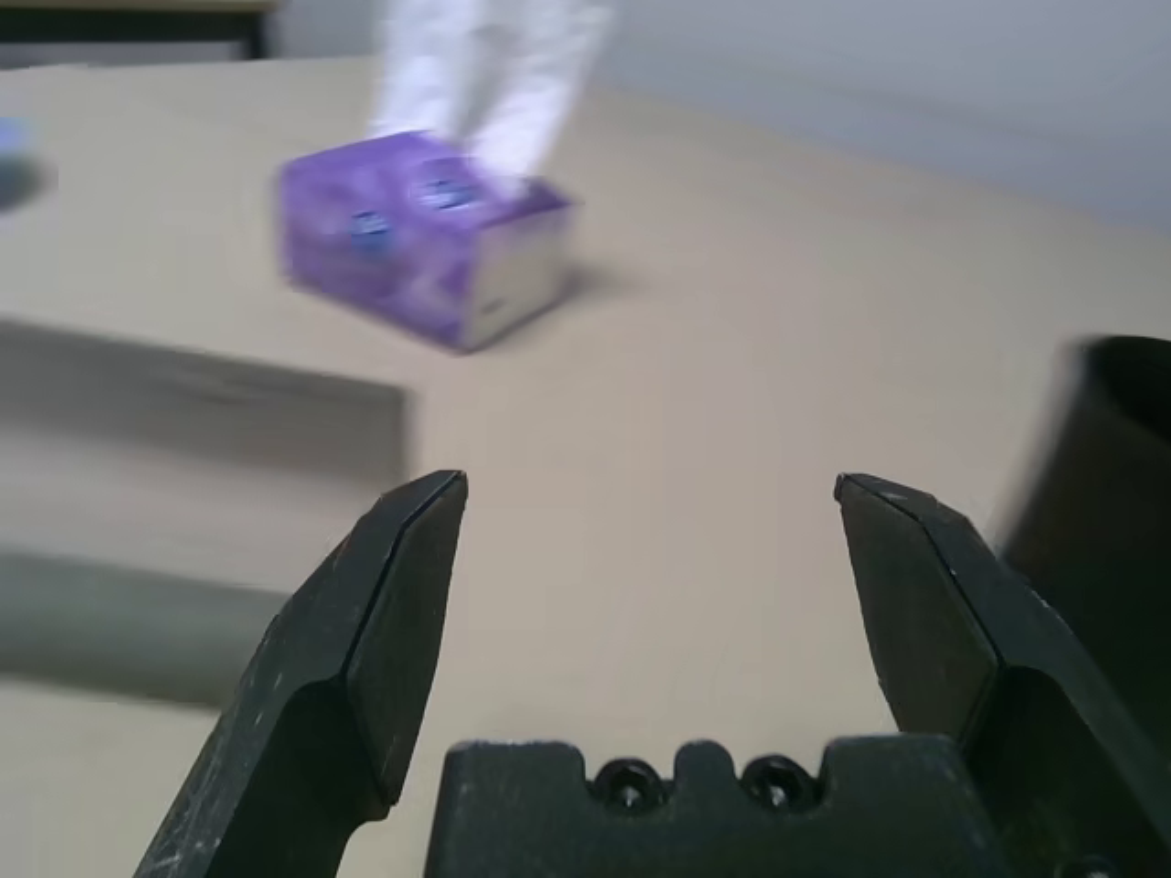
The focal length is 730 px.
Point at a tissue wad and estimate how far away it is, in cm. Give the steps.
Pixel: (396, 229)
Endpoints: (280, 178), (563, 290)
Span in pixels = sqrt((563 - 280)^2 + (290 - 178)^2) = 304 px
True span: about 15.3 cm
Depth = focal length * true span / span in pixels = 730 * 15.3 / 304 = 36.7 cm
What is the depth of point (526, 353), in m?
0.358
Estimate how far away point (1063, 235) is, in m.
0.750
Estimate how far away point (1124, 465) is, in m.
0.137
